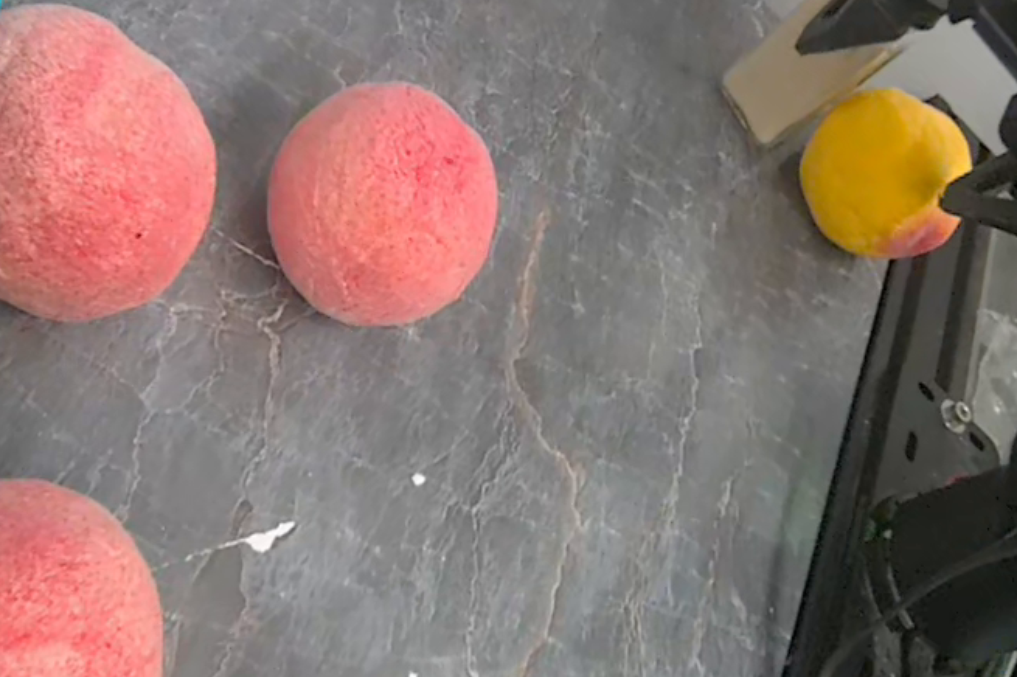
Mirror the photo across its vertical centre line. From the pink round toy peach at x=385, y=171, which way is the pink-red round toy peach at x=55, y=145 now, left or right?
Right

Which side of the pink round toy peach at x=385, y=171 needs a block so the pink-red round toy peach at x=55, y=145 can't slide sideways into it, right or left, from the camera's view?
Left

